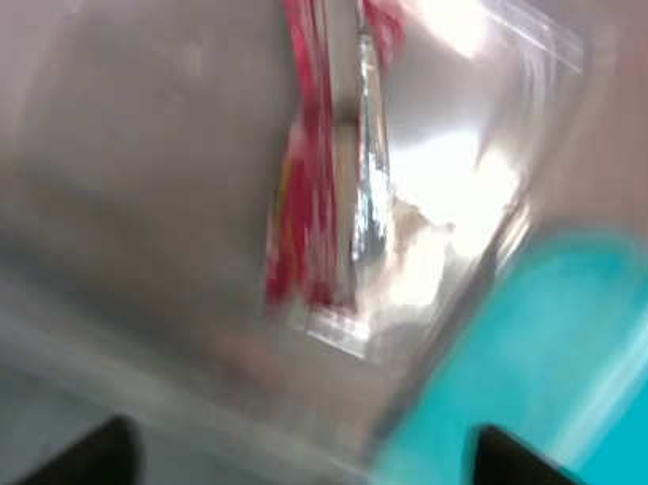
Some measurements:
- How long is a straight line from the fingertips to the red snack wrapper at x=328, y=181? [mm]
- 152 mm
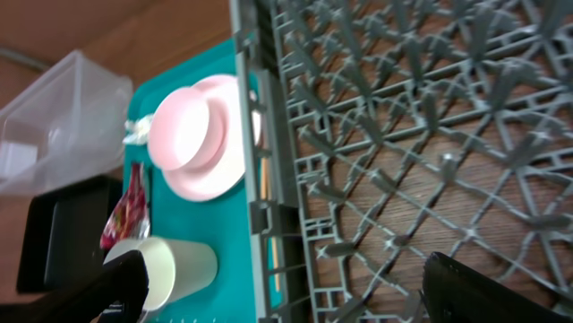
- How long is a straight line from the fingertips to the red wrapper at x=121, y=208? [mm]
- 429 mm
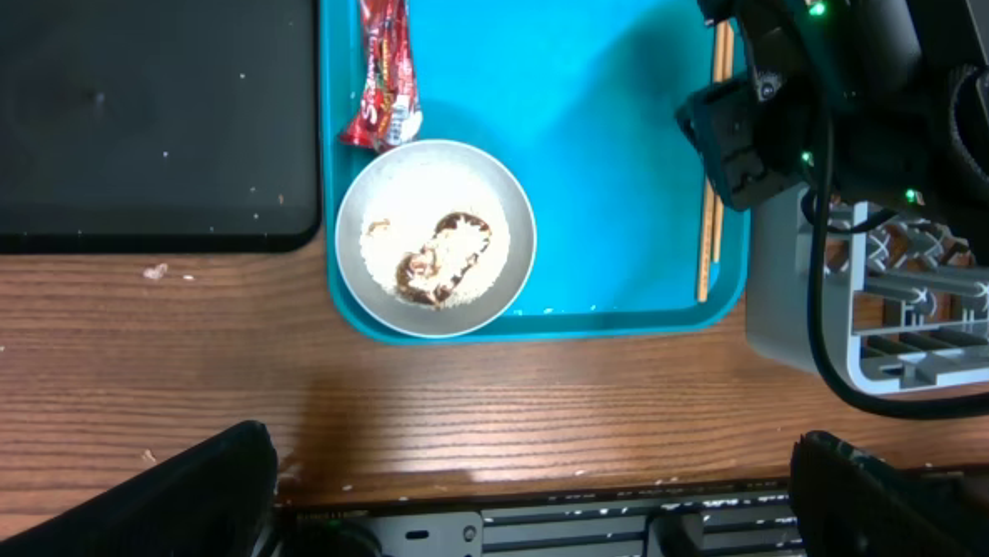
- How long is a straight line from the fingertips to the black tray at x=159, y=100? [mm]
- 350 mm
